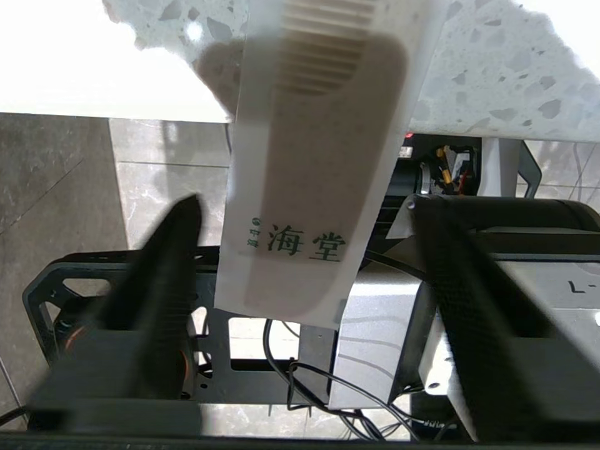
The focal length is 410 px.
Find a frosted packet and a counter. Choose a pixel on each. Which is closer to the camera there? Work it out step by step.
Frosted packet: at (307, 262), depth: about 11.1 cm
Counter: at (488, 82), depth: about 8.9 cm
Depths: 8.9 < 11.1
Closer to the camera: counter
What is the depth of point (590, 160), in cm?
101.7
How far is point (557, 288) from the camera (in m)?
0.277
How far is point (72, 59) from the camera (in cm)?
8.6
